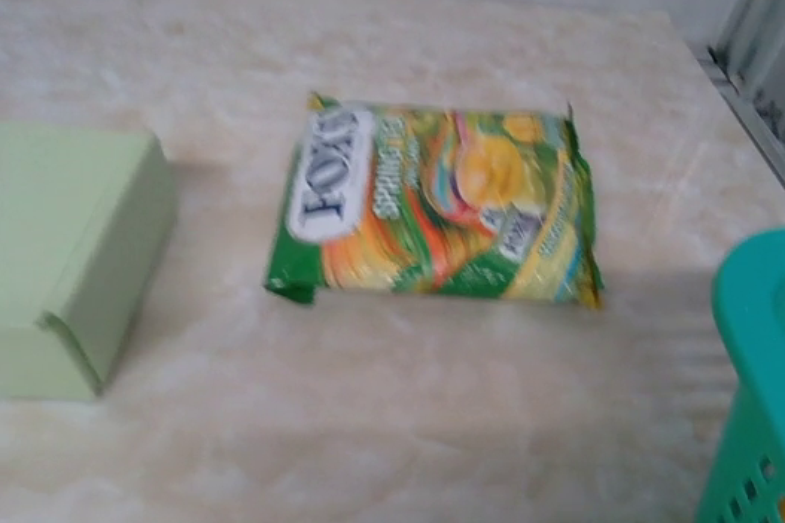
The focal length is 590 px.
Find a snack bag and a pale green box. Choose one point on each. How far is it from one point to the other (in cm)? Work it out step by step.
Snack bag: at (413, 200), depth ≈ 25.9 cm
Pale green box: at (79, 200), depth ≈ 21.2 cm
Gap in the image plane ≈ 11.9 cm
Depth gap = 25.9 - 21.2 = 4.7 cm
Straight-line distance = √(gap in the image plane² + depth gap²) = √(11.9² + 4.7²) = 12.8 cm
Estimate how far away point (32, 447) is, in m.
0.197
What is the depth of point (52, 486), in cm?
19.0
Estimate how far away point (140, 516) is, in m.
0.188
